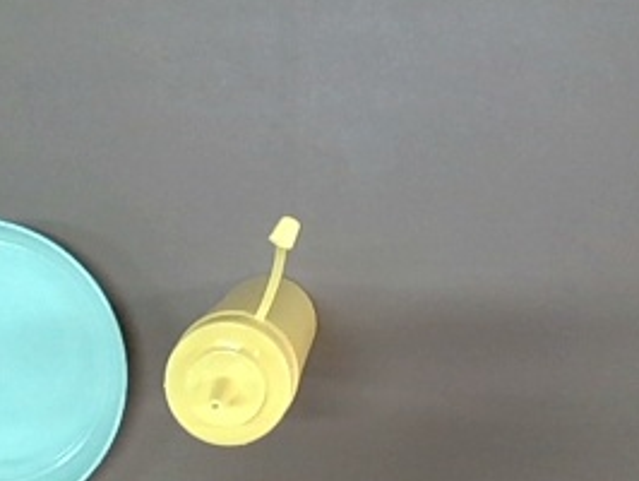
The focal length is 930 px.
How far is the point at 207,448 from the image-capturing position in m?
0.623

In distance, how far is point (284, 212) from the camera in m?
0.604

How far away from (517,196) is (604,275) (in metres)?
0.076

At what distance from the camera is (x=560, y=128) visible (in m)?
0.586

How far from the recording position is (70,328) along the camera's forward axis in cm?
61.2

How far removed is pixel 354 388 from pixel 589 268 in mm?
172

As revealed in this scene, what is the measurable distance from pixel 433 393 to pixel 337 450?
0.244 ft

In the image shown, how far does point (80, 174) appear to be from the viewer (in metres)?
0.611

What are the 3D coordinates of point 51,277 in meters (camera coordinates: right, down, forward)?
(-0.171, 0.024, 0.607)

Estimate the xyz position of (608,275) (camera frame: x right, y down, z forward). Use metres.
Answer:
(0.188, 0.022, 0.593)

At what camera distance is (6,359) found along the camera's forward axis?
61.8 centimetres

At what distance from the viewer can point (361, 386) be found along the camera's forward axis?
2.007ft

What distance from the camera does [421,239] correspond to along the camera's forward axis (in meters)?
0.599

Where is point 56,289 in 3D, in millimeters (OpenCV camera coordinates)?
(-169, 32, 609)

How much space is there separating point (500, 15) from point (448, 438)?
0.276 metres

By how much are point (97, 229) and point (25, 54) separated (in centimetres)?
12.2

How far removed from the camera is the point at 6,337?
61.7 centimetres
